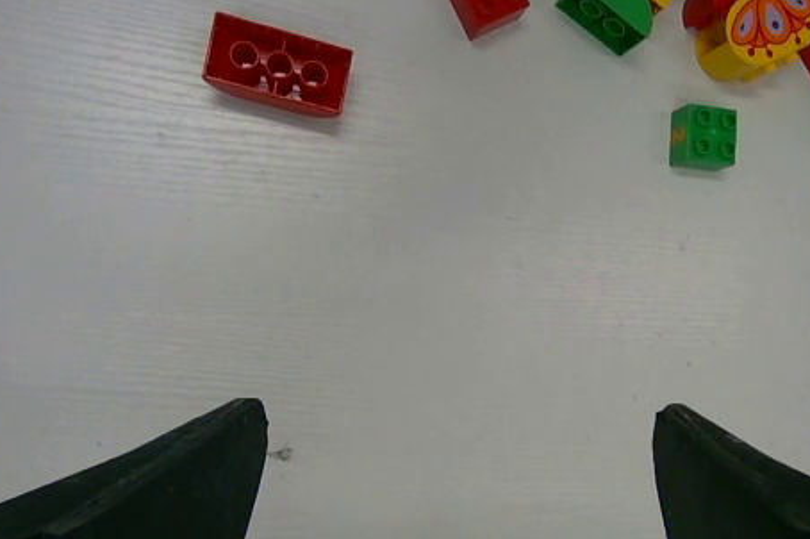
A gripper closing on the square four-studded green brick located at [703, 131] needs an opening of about 36 millimeters.
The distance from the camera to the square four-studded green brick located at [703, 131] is 384 millimeters.
